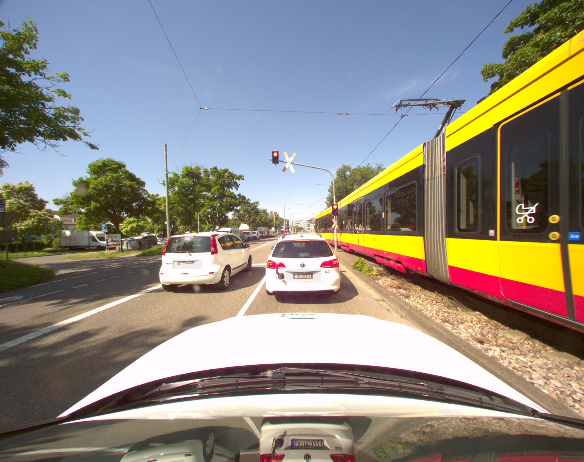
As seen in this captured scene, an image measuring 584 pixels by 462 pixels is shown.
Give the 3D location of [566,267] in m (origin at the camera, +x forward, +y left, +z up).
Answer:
(2.24, -2.78, -0.38)

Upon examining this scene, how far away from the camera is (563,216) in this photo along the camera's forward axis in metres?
2.36

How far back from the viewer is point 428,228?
15.2 ft

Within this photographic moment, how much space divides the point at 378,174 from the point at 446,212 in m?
3.70

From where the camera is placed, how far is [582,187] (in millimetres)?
4150

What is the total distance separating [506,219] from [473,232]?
590mm

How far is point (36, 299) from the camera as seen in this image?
5854mm

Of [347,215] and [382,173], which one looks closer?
[382,173]

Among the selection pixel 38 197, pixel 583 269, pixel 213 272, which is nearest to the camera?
pixel 583 269

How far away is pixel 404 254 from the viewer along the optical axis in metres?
6.00

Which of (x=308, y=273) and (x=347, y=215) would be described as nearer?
(x=308, y=273)

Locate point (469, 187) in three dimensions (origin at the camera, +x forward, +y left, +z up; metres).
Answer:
(4.29, -3.40, 0.82)

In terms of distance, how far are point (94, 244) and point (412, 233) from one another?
44.8 m

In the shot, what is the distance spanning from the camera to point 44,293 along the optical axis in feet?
21.6

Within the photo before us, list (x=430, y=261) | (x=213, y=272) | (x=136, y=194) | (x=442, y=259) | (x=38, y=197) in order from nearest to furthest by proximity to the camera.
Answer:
(x=442, y=259) → (x=430, y=261) → (x=213, y=272) → (x=136, y=194) → (x=38, y=197)

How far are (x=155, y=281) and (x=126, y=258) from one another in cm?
1320

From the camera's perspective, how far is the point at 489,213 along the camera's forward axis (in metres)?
3.14

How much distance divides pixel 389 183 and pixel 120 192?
25.0 metres

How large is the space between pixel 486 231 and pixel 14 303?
33.8 feet

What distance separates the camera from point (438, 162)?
424 centimetres

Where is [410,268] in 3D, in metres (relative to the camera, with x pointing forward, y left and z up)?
(5.80, -3.04, -1.01)

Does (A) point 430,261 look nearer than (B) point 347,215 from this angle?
Yes

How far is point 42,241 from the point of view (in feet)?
118
